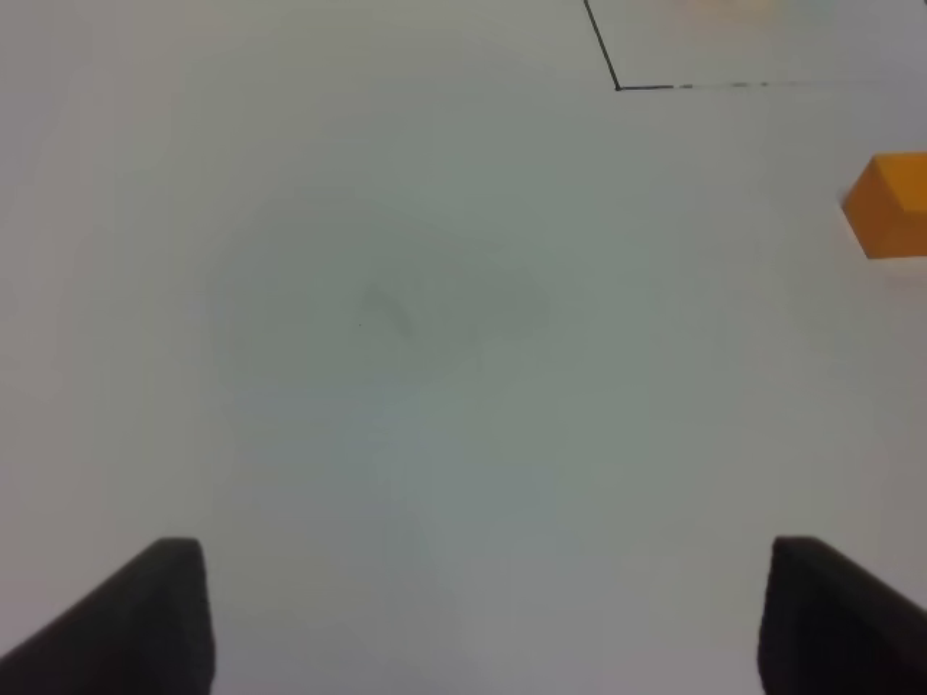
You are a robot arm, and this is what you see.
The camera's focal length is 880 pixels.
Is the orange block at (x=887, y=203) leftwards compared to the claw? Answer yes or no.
no
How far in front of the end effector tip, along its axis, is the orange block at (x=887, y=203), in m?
0.323 meters
